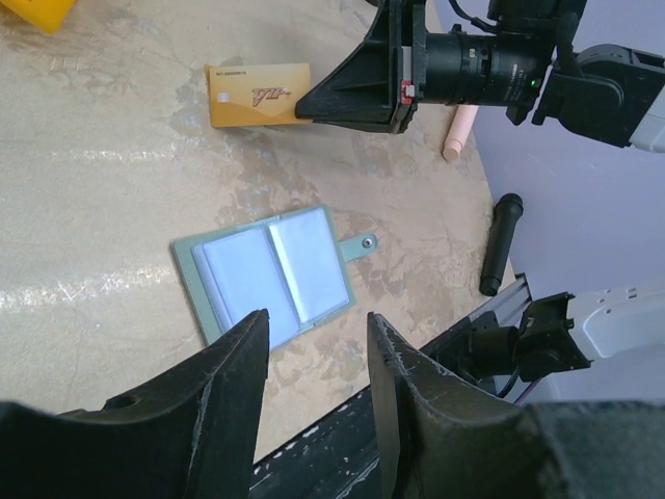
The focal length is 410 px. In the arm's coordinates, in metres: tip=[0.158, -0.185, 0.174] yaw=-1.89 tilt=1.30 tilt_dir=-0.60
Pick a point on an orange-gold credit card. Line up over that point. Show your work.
Orange-gold credit card: pixel (250, 96)
Where the gripper would land: (143, 351)
Error right in the picture ≈ 0.044 m
Error up in the picture ≈ 0.210 m
Picture right, in the arm's axes = (cos(yaw), sin(yaw)) = (cos(-1.89), sin(-1.89)) = (-0.314, -0.949)
Picture up, in the arm's axes = (-sin(yaw), cos(yaw)) = (0.949, -0.314)
Move = error right × picture right + error up × picture up = 0.044 × (-0.314, -0.949) + 0.210 × (0.949, -0.314) = (0.185, -0.108) m
New position = tip + move = (0.158, -0.185) + (0.185, -0.108) = (0.343, -0.293) m
Length of the move = √(0.185² + (-0.108)²) = 0.214 m
Lined up before moving (within 0.02 m)? 0.214 ≥ 0.02, so no
